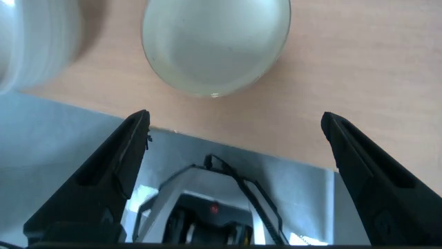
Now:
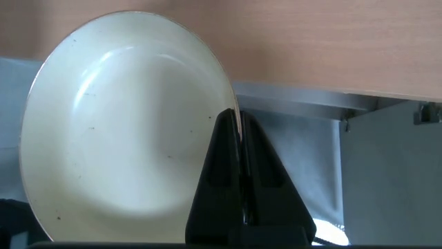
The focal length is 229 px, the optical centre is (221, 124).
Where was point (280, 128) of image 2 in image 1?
hidden
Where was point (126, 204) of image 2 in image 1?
out of view
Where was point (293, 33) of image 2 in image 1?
[330, 97]
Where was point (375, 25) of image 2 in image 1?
[423, 100]
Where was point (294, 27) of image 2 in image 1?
[331, 90]
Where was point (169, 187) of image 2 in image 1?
out of view
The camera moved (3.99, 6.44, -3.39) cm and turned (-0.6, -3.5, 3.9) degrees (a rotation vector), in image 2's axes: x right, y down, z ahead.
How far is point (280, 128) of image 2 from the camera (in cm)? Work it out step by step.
In image 1: hidden, so can't triangulate
Estimated depth: about 96.2 cm
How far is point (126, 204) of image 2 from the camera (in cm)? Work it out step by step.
In image 1: out of view, so can't triangulate
Estimated depth: about 16.9 cm
